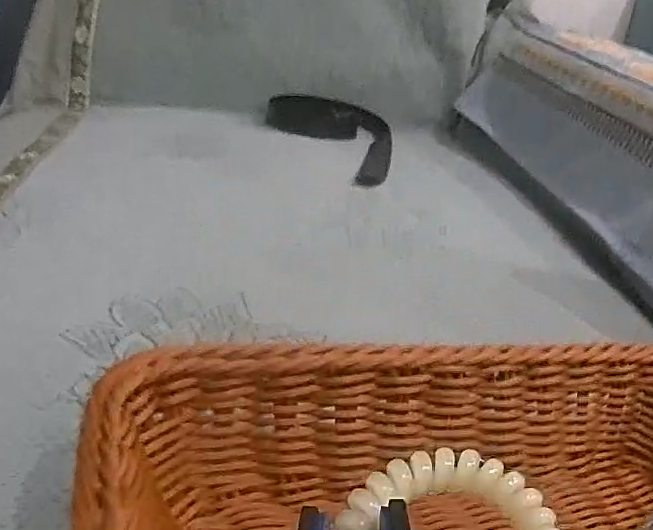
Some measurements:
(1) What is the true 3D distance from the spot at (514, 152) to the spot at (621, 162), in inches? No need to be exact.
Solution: Somewhere around 9 in.
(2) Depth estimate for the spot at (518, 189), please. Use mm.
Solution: 832 mm or so.
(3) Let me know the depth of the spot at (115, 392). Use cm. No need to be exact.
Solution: 19 cm from the camera.
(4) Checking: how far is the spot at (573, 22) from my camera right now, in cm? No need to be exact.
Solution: 123 cm from the camera.
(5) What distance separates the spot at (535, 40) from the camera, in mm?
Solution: The camera is 934 mm from the spot at (535, 40).
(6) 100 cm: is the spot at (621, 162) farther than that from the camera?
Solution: No.
